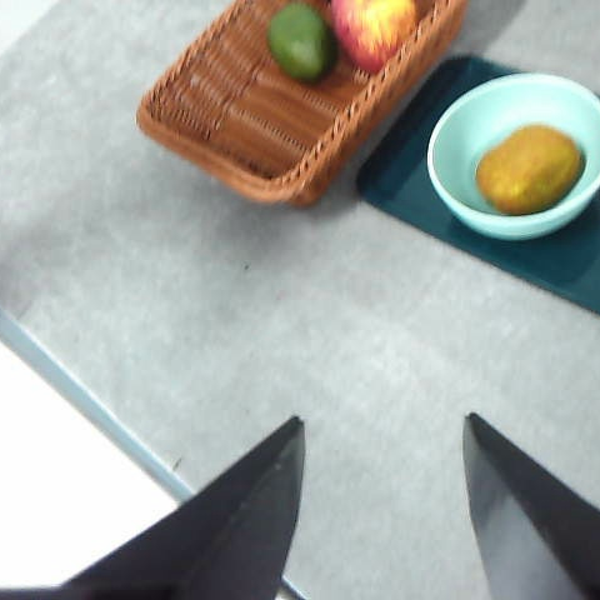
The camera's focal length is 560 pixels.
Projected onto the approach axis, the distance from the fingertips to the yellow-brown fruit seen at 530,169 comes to 0.276 meters.
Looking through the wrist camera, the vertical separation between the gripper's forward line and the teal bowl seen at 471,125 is 0.041 meters up.
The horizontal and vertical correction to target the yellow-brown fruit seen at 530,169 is 0.099 meters to the right and 0.016 meters up.
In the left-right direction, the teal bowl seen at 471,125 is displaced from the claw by 0.066 meters to the right.
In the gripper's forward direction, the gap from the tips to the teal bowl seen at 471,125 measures 0.327 meters.
